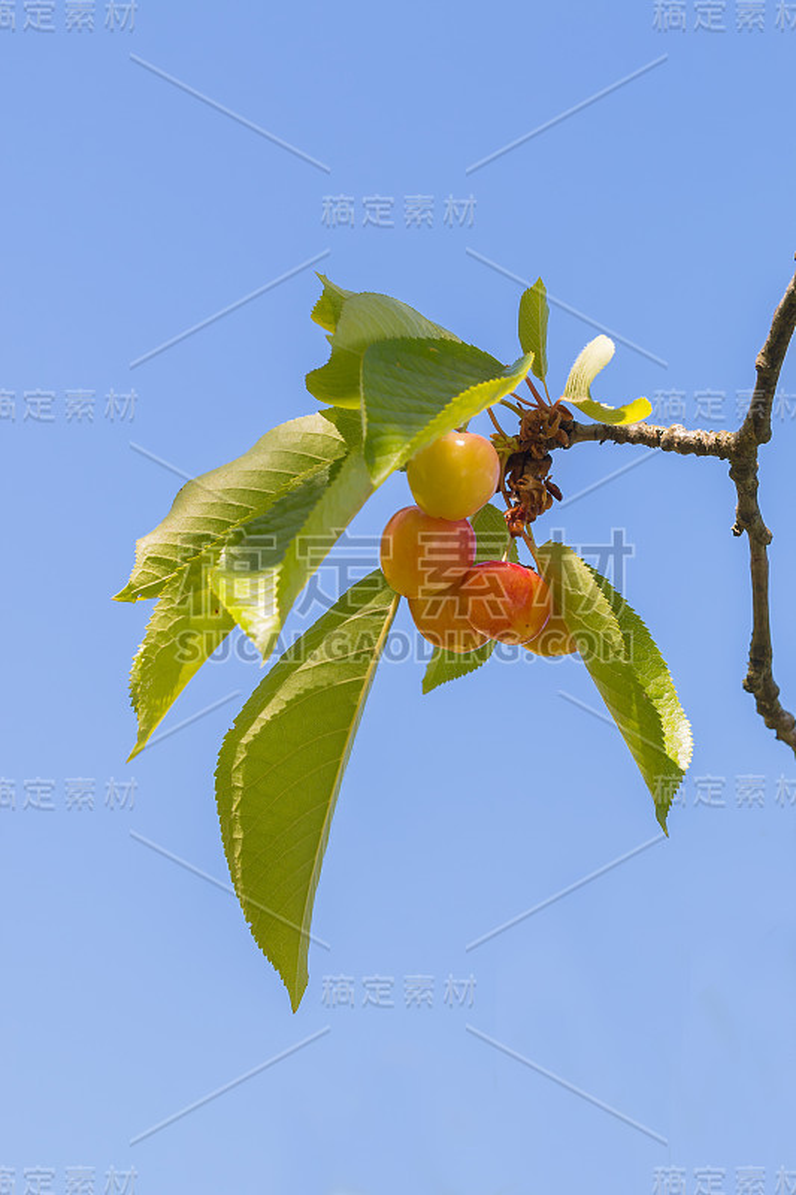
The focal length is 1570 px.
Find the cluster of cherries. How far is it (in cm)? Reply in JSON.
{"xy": [450, 557], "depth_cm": 34.6}
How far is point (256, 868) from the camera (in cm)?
35.5
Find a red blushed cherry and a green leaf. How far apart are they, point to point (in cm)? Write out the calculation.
Red blushed cherry: pixel (424, 551), depth ≈ 34.4 cm
Green leaf: pixel (297, 770), depth ≈ 35.6 cm
Difference across the image ≈ 5.7 cm
Depth difference = 35.6 − 34.4 = 1.2 cm
Distance = √(difference across the image² + depth difference²) = √(5.7² + 1.2²) = 5.8 cm
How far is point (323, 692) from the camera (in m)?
0.361
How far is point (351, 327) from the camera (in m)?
0.321
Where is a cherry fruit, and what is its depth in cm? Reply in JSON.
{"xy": [454, 475], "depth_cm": 33.1}
